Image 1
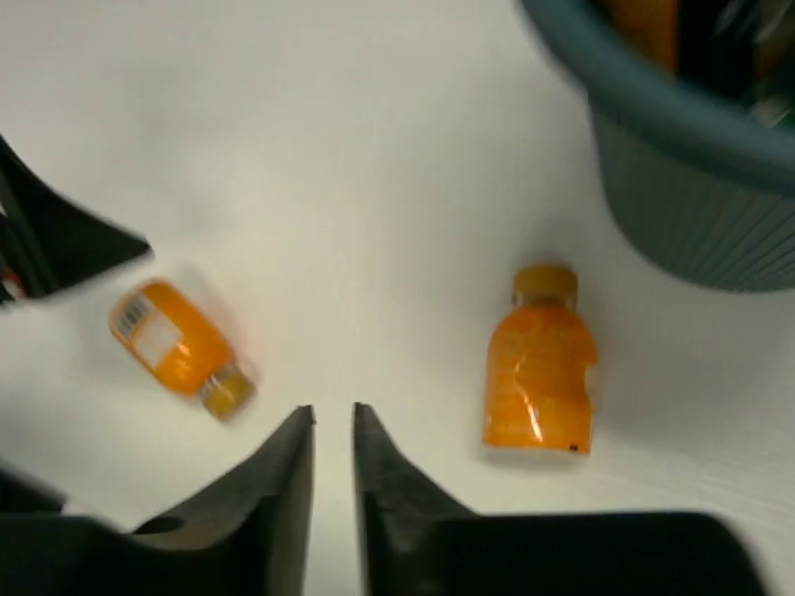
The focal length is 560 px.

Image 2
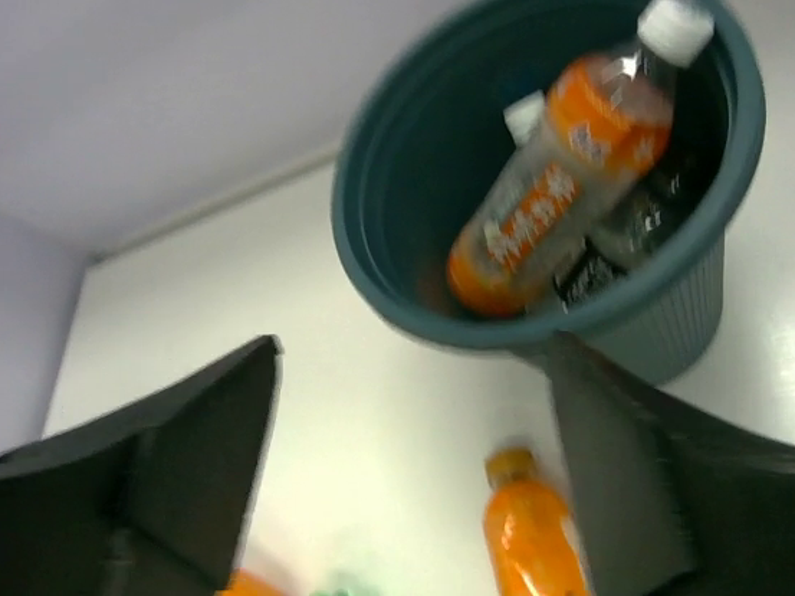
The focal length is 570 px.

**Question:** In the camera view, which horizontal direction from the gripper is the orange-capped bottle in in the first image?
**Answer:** Left

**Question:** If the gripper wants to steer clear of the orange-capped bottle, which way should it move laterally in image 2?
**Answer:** Left

